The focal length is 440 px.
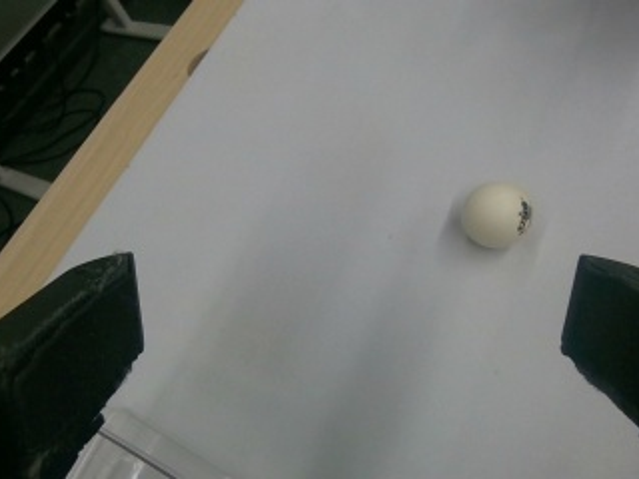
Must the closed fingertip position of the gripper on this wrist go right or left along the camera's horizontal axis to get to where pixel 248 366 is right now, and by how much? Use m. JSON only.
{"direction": "left", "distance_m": 0.054}

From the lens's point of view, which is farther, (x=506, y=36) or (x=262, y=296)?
(x=506, y=36)

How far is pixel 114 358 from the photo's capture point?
0.08 meters

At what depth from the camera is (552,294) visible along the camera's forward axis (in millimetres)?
256

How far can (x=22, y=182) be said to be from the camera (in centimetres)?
145.5

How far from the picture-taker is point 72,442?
0.214 ft

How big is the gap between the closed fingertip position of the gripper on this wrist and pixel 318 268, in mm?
186

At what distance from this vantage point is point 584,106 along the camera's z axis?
30.8cm

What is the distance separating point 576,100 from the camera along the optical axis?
1.023 feet

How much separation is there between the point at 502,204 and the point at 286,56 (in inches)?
10.10

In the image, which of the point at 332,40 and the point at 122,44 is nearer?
the point at 332,40

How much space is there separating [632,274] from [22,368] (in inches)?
3.54

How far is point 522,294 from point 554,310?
0.74 inches

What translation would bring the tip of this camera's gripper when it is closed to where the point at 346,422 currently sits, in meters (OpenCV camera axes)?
(0.007, 0.098, 0.137)

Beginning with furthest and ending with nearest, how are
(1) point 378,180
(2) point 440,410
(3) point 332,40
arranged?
(3) point 332,40
(1) point 378,180
(2) point 440,410

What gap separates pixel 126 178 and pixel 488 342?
320mm

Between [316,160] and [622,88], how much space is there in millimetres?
224

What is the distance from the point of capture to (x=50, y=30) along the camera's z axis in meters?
1.89

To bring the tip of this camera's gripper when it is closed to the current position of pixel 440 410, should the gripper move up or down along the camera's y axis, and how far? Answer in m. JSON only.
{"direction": "down", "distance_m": 0.088}

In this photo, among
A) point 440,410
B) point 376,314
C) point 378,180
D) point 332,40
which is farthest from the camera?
point 332,40

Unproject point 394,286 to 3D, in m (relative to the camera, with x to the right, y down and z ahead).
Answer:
(0.048, 0.030, 0.281)

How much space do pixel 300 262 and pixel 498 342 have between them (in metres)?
0.14

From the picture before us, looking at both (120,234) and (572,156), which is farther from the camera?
(120,234)

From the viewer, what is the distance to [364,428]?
0.25 metres

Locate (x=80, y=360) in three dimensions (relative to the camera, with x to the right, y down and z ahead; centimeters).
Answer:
(-3.8, 1.9, 6.7)

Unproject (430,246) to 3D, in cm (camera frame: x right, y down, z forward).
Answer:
(7.3, 0.5, 28.7)

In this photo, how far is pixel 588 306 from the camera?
7.2 centimetres
